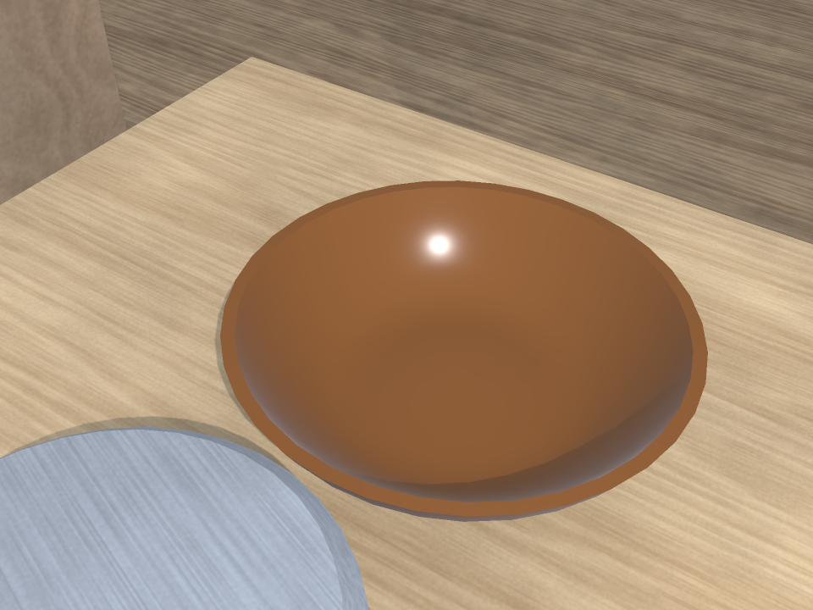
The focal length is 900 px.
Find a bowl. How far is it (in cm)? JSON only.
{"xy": [463, 350], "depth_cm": 21.9}
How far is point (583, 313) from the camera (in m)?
0.220
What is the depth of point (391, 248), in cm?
23.0
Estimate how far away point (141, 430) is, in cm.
15.8
